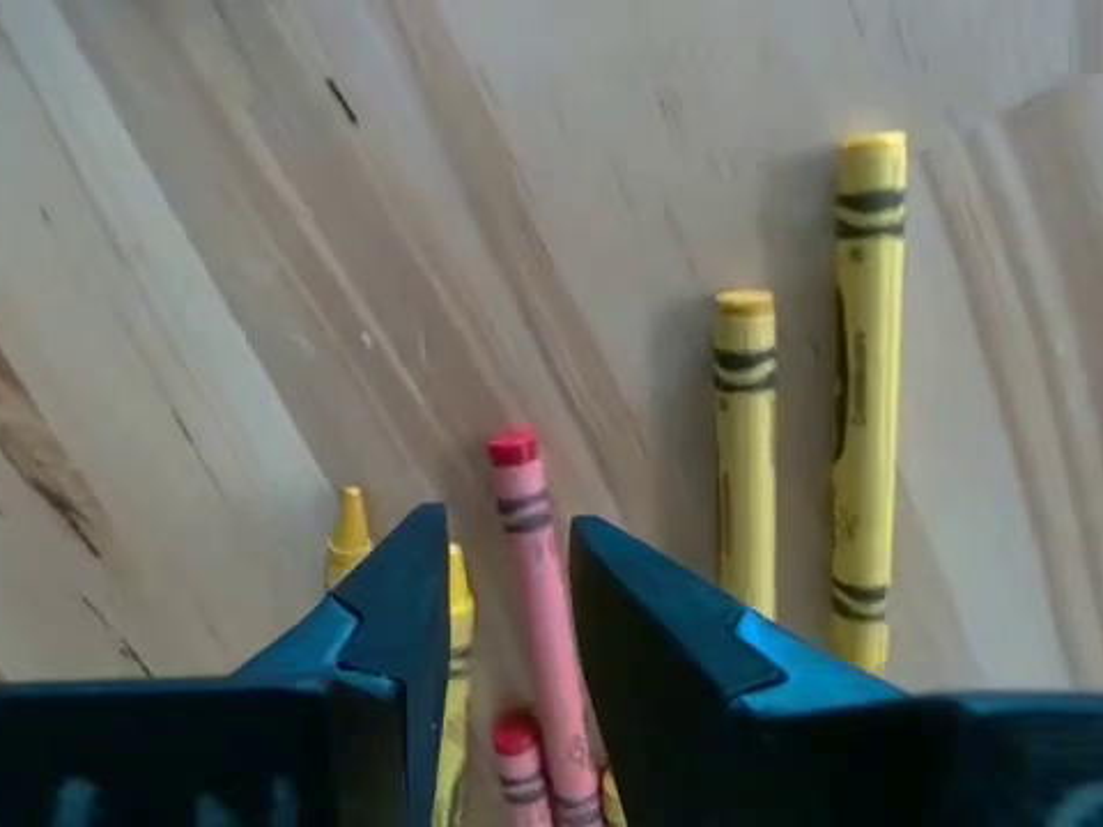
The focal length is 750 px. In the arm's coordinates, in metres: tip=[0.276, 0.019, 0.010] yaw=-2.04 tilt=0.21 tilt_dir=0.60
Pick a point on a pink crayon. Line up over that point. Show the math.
Pink crayon: pixel (522, 495)
Where the gripper would land: (537, 496)
Error right in the picture ≈ -0.003 m
Error up in the picture ≈ 0.001 m
Picture right, in the arm's axes = (cos(yaw), sin(yaw)) = (cos(-2.04), sin(-2.04)) = (-0.452, -0.892)
Picture up, in the arm's axes = (-sin(yaw), cos(yaw)) = (0.892, -0.452)
Move = error right * picture right + error up * picture up = -0.003 * (-0.452, -0.892) + 0.001 * (0.892, -0.452) = (0.002, 0.002) m
Goal = tip + move = (0.276, 0.019) + (0.002, 0.002) = (0.278, 0.021) m
Distance to move = sqrt(0.002^2 + 0.002^2) = 0.003 m
Lined up already (within 0.02 m)? 0.003 < 0.02, so yes
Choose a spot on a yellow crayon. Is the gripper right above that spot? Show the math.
Yellow crayon: pixel (874, 152)
Where the gripper would land: (537, 496)
Error right in the picture ≈ 0.046 m
Error up in the picture ≈ 0.056 m
Picture right, in the arm's axes = (cos(yaw), sin(yaw)) = (cos(-2.04), sin(-2.04)) = (-0.452, -0.892)
Picture up, in the arm's axes = (-sin(yaw), cos(yaw)) = (0.892, -0.452)
Move = error right * picture right + error up * picture up = 0.046 * (-0.452, -0.892) + 0.056 * (0.892, -0.452) = (0.029, -0.066) m
Goal = tip + move = (0.276, 0.019) + (0.029, -0.066) = (0.305, -0.047) m
Distance to move = sqrt(0.029^2 + (-0.066)^2) = 0.072 m
Lined up (within 0.02 m)? 0.072 >= 0.02, so no
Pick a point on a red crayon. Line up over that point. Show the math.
Red crayon: pixel (518, 745)
Where the gripper would land: (537, 496)
Error right in the picture ≈ -0.003 m
Error up in the picture ≈ -0.052 m
Picture right, in the arm's axes = (cos(yaw), sin(yaw)) = (cos(-2.04), sin(-2.04)) = (-0.452, -0.892)
Picture up, in the arm's axes = (-sin(yaw), cos(yaw)) = (0.892, -0.452)
Move = error right * picture right + error up * picture up = -0.003 * (-0.452, -0.892) + (-0.052) * (0.892, -0.452) = (-0.045, 0.026) m
Goal = tip + move = (0.276, 0.019) + (-0.045, 0.026) = (0.231, 0.045) m
Distance to move = sqrt((-0.045)^2 + 0.026^2) = 0.052 m
Lined up already (within 0.02 m)? 0.052 >= 0.02, so no
